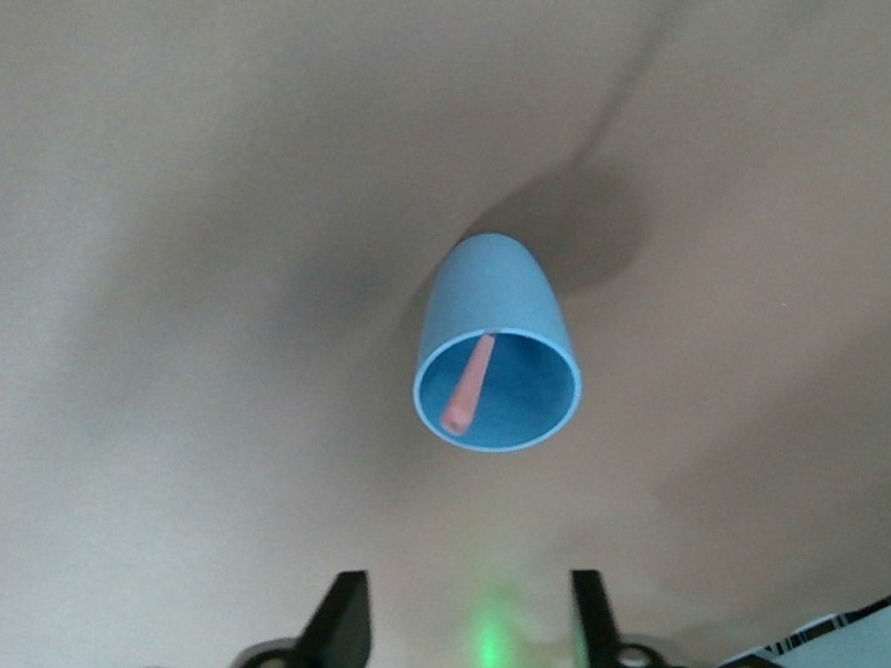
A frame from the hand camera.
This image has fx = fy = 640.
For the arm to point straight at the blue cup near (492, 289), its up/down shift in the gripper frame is 7.9 cm up.
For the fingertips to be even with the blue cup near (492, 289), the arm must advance 14.1 cm.
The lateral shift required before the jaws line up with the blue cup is 0.3 cm right.
